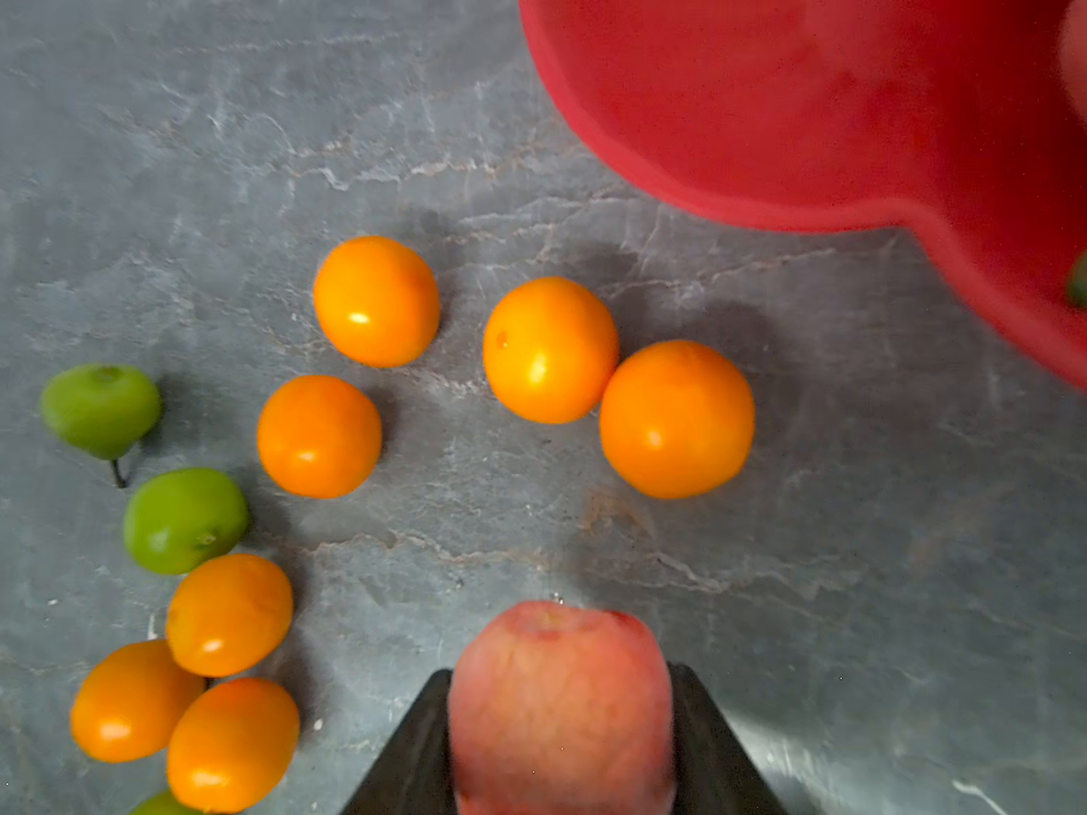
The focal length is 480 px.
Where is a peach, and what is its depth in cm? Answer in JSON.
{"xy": [562, 692], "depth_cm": 7.2}
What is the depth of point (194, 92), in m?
0.179
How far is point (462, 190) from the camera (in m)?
0.143
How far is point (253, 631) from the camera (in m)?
0.137
